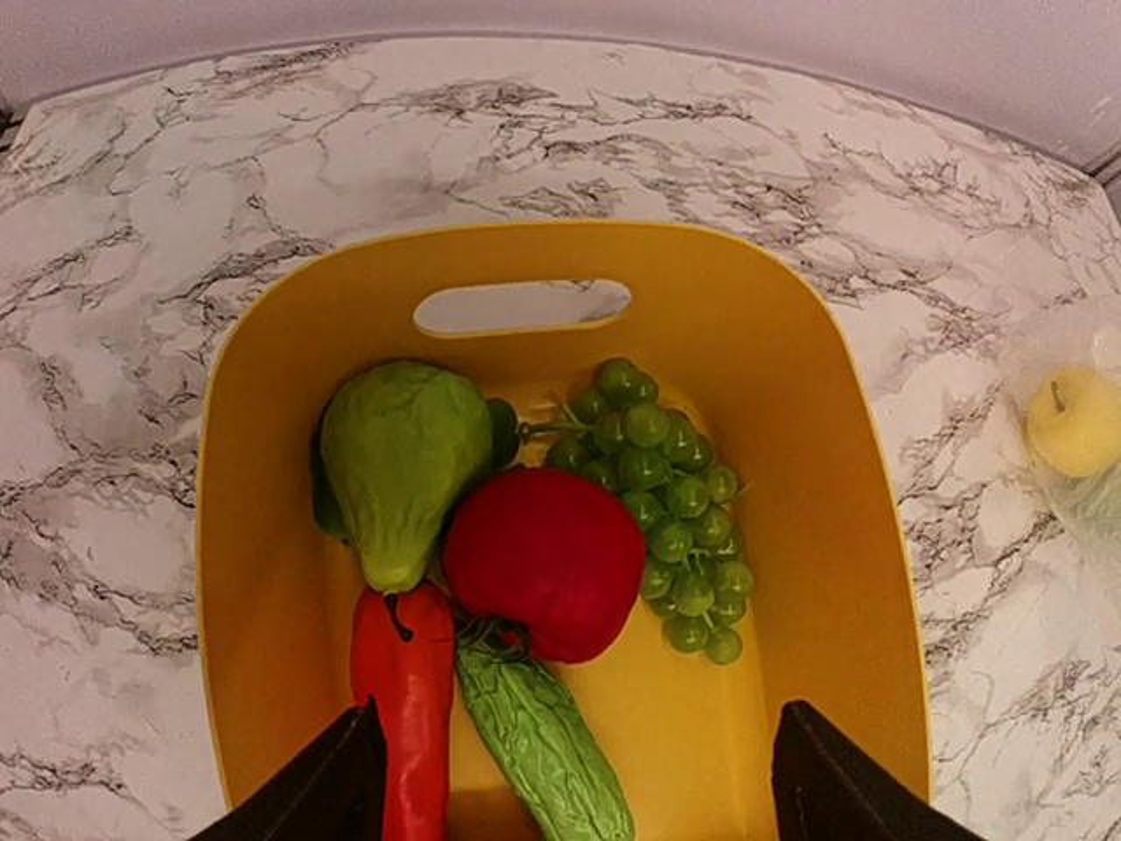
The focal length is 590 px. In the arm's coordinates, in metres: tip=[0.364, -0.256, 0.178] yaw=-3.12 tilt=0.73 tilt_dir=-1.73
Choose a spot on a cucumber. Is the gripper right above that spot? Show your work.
Cucumber: pixel (528, 719)
Where the gripper would land: (523, 665)
Gap right in the picture ≈ 0.002 m
Gap up in the picture ≈ -0.021 m
Picture right, in the arm's axes = (cos(yaw), sin(yaw)) = (cos(-3.12), sin(-3.12)) = (-1.000, -0.022)
Picture up, in the arm's axes = (-sin(yaw), cos(yaw)) = (0.022, -1.000)
Move = gap right × picture right + gap up × picture up = 0.002 × (-1.000, -0.022) + (-0.021) × (0.022, -1.000) = (-0.002, 0.021) m
Target = tip + move = (0.364, -0.256) + (-0.002, 0.021) = (0.362, -0.235) m
Distance to move = √((-0.002)² + 0.021²) = 0.021 m
Lined up (within 0.02 m)? 0.021 ≥ 0.02, so no
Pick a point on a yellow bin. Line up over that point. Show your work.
Yellow bin: pixel (741, 342)
Where the gripper would land: (523, 665)
Gap right in the picture ≈ 0.085 m
Gap up in the picture ≈ 0.125 m
Picture right, in the arm's axes = (cos(yaw), sin(yaw)) = (cos(-3.12), sin(-3.12)) = (-1.000, -0.022)
Picture up, in the arm's axes = (-sin(yaw), cos(yaw)) = (0.022, -1.000)
Move = gap right × picture right + gap up × picture up = 0.085 × (-1.000, -0.022) + 0.125 × (0.022, -1.000) = (-0.082, -0.127) m
Target = tip + move = (0.364, -0.256) + (-0.082, -0.127) = (0.282, -0.383) m
Distance to move = √((-0.082)² + (-0.127)²) = 0.151 m
Already lined up (within 0.02 m)? 0.151 ≥ 0.02, so no
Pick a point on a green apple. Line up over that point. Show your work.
Green apple: pixel (1076, 407)
Where the gripper would land: (523, 665)
Gap right in the picture ≈ 0.345 m
Gap up in the picture ≈ 0.118 m
Picture right, in the arm's axes = (cos(yaw), sin(yaw)) = (cos(-3.12), sin(-3.12)) = (-1.000, -0.022)
Picture up, in the arm's axes = (-sin(yaw), cos(yaw)) = (0.022, -1.000)
Move = gap right × picture right + gap up × picture up = 0.345 × (-1.000, -0.022) + 0.118 × (0.022, -1.000) = (-0.342, -0.126) m
Target = tip + move = (0.364, -0.256) + (-0.342, -0.126) = (0.022, -0.382) m
Distance to move = √((-0.342)² + (-0.126)²) = 0.364 m
Already lined up (within 0.02 m)? 0.364 ≥ 0.02, so no
